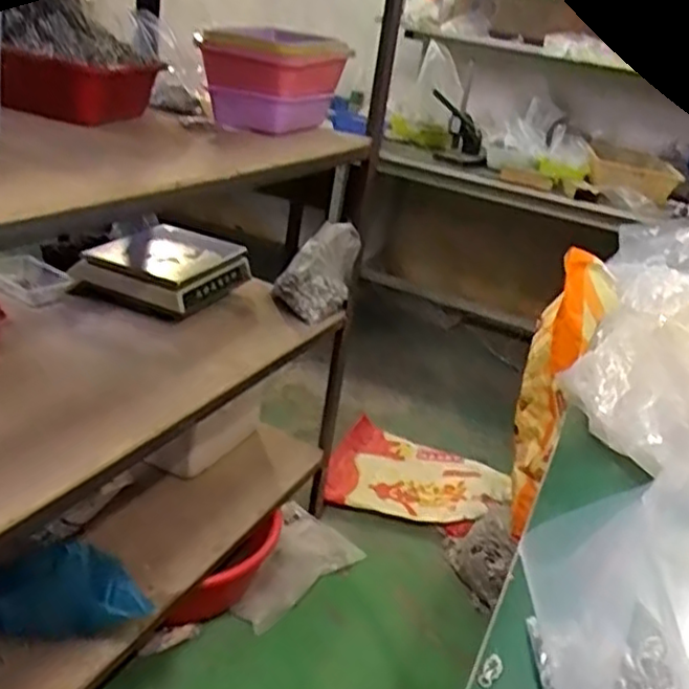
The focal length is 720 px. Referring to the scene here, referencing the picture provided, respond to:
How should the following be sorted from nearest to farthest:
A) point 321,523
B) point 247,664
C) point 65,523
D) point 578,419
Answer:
point 578,419, point 65,523, point 247,664, point 321,523

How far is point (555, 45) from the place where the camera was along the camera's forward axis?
2.659 meters

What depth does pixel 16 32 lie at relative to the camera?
1097 mm

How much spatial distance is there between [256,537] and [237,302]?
0.488 m

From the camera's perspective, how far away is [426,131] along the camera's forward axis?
2.759m

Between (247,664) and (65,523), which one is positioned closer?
(65,523)

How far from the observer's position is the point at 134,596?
112.9cm

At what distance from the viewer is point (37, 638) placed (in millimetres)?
1124

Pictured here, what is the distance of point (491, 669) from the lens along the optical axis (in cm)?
60.1

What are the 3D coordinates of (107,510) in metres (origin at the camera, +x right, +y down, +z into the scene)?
(-0.475, 0.333, 1.451)

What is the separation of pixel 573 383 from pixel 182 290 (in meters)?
0.739

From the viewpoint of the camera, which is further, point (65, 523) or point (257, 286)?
point (257, 286)

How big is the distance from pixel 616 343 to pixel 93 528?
995 mm

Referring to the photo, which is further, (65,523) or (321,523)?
(321,523)

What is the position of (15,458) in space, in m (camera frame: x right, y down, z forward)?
(-0.470, 0.162, 1.032)

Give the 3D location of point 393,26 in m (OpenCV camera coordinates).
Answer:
(0.091, -0.597, 1.359)

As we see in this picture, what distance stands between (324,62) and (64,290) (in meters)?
0.656

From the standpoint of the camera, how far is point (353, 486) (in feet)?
6.473

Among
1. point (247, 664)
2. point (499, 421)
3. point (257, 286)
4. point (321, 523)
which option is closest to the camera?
point (247, 664)

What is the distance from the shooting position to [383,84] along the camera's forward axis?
139.4 cm

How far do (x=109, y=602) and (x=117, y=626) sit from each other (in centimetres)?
6.9

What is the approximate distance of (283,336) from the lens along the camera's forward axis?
141.5cm

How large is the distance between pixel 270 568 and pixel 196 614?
0.185 metres
